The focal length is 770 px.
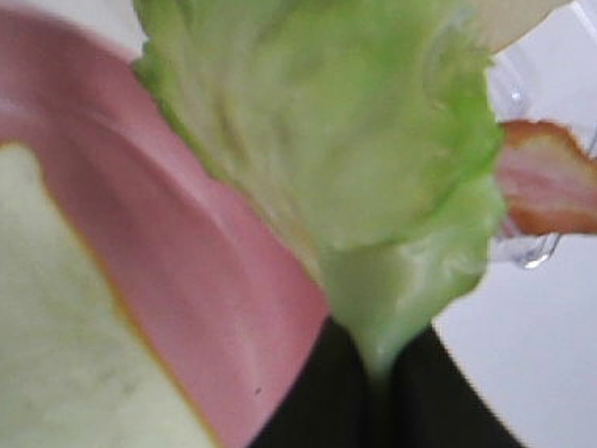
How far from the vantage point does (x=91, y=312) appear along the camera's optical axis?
181mm

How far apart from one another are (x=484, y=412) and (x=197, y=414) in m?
0.118

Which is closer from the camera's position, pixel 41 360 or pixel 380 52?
pixel 380 52

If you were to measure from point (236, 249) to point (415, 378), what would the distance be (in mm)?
130

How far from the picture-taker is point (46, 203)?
0.599ft

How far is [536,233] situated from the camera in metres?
0.238

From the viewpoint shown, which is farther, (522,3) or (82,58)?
(522,3)

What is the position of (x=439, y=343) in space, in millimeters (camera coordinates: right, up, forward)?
(19, -16, 105)

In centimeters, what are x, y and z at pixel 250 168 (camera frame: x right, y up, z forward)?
(-0.7, 0.8, 11.1)

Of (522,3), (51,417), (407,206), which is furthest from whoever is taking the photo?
(522,3)

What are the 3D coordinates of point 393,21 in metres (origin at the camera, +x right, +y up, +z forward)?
(0.012, 0.026, 0.098)

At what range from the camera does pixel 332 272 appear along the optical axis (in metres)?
0.102

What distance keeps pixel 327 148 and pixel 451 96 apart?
1.7cm

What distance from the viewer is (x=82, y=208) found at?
205 millimetres

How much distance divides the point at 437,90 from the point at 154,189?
131 mm

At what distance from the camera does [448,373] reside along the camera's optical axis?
9.6cm

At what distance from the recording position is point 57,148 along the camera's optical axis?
20.2 centimetres

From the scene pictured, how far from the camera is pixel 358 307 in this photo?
10.1 centimetres

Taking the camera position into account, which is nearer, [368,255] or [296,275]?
[368,255]

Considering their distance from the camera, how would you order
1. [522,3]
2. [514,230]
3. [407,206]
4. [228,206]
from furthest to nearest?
[522,3], [514,230], [228,206], [407,206]

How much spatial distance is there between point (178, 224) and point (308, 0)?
0.416 feet

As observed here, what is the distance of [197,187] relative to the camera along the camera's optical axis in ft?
0.712

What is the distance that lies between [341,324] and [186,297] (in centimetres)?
12.0
